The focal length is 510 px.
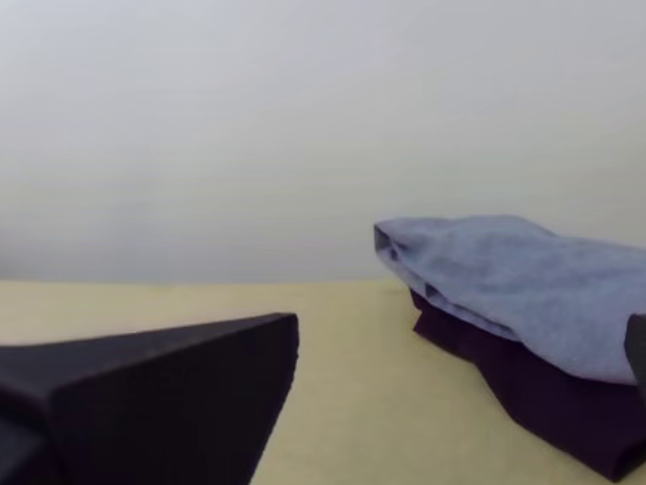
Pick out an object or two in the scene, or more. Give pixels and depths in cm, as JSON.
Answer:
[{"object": "dark cloth", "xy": [561, 411], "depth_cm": 26.3}, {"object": "blue-grey cloth", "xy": [561, 288], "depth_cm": 32.0}]

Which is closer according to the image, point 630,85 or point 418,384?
point 418,384

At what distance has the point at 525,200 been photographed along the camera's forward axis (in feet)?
1.975

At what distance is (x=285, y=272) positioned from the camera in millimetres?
695

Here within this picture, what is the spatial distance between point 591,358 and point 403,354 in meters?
0.170

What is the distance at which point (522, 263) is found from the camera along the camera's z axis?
14.32 inches

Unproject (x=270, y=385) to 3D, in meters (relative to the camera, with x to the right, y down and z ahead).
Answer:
(-0.011, 0.027, 0.095)

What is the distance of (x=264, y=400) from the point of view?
0.305 feet

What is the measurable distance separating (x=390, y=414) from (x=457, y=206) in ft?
1.166

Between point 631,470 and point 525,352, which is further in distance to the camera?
point 525,352

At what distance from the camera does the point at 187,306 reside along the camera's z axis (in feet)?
1.853

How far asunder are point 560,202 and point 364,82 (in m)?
0.289

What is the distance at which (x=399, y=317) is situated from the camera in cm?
47.2

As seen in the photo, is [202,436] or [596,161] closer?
[202,436]

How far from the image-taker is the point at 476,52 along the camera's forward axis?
1.857ft

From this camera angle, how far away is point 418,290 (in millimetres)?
413

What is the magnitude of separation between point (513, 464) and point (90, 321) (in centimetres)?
47.7

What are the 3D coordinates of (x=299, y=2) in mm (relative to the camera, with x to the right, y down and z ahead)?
(-43, -296, 596)
